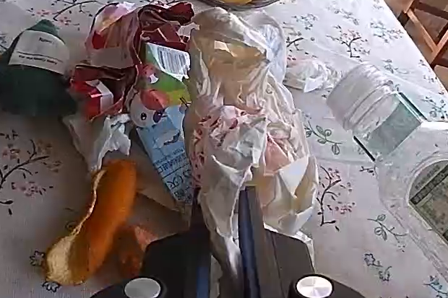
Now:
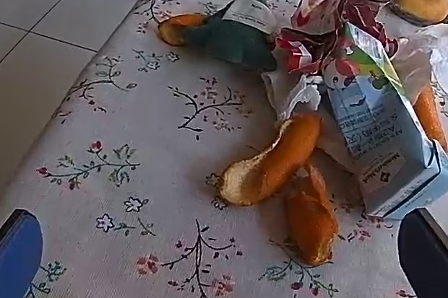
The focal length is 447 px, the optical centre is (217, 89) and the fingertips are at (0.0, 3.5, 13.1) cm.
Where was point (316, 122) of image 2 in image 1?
[131, 168]
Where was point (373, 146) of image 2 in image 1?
[196, 187]
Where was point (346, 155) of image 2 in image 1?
[170, 199]
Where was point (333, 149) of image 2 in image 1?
[155, 193]
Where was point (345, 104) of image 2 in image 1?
[158, 143]
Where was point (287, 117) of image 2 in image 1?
[98, 169]
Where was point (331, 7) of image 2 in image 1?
[127, 34]
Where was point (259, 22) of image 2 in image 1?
[50, 60]
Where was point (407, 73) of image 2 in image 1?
[223, 75]
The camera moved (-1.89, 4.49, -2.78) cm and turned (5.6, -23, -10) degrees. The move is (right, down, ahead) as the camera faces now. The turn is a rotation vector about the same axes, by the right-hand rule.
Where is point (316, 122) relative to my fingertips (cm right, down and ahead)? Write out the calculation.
In image 1: (131, 168)
Lens distortion: small
Without the rotation = (131, 168) rotated by (-5.6, 23, 10) degrees = (295, 214)
Shift in y = 214 - 122 = 92 px
Pixels from centre = 214 - 89 = 125 px
Depth = (focal length · move down - pixels from centre · move ahead) / shift = (447 · 4.49 - 125 · (-2.78)) / 92 = (2007.03 - (-347.5)) / 92 = 2354.53 / 92 = 25.6 cm
Right of the camera = (x - centre x) · depth / focal length = (316 - 217) · 25.6 / 447 = 5.7 cm
Down from the camera = (y - centre y) · depth / focal length = (122 - 89) · 25.6 / 447 = 1.9 cm
Offset = (right, down, depth) - fingertips = (5.7, 1.9, 25.6) - (0.0, 3.5, 13.1) = (5.7, -1.6, 12.5) cm
Would closing now pinch that exact spot? no
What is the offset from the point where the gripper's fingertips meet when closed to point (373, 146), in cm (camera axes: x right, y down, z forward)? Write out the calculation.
In image 1: (196, 187)
Lens distortion: small
Without the rotation = (196, 187) rotated by (-5.6, 23, 10) degrees = (361, 252)
Shift in y = 252 - 146 = 106 px
Pixels from centre = 252 - 89 = 163 px
Depth = (focal length · move down - pixels from centre · move ahead) / shift = (447 · 4.49 - 163 · (-2.78)) / 106 = (2007.03 - (-453.14)) / 106 = 2460.17 / 106 = 23.2 cm
Right of the camera ≈ 8.5 cm
Down from the camera ≈ 3.1 cm
Offset = (right, down, depth) - fingertips = (8.5, 3.1, 23.2) - (0.0, 3.5, 13.1) = (8.5, -0.4, 10.1) cm
Would closing now pinch that exact spot? no
